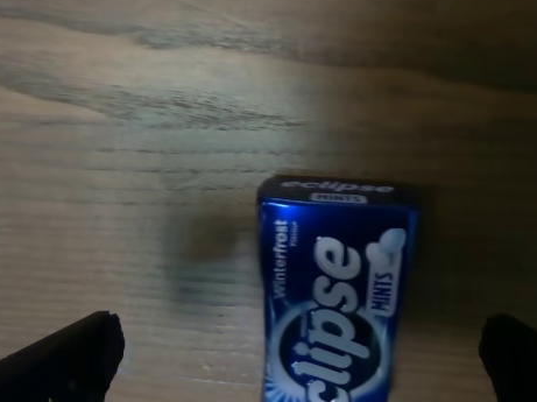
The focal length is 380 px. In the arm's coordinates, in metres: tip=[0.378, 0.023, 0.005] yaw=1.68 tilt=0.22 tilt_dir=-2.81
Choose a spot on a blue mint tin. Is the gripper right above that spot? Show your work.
Blue mint tin: at (337, 221)
Going straight down, the gripper lands at: (308, 313)
Offset right in the image: about 0.007 m
Offset up in the image: about 0.025 m
Image right, in the arm's axes = (cos(yaw), sin(yaw)) = (cos(1.68), sin(1.68)) = (-0.109, 0.994)
Image up, in the arm's axes = (-sin(yaw), cos(yaw)) = (-0.994, -0.109)
Move = offset right * image right + offset up * image up = 0.007 * (-0.109, 0.994) + 0.025 * (-0.994, -0.109) = (-0.026, 0.004) m
Target = tip + move = (0.378, 0.023) + (-0.026, 0.004) = (0.352, 0.027) m
Distance to move = sqrt((-0.026)^2 + 0.004^2) = 0.026 m
Lined up (within 0.02 m)? 0.026 >= 0.02, so no
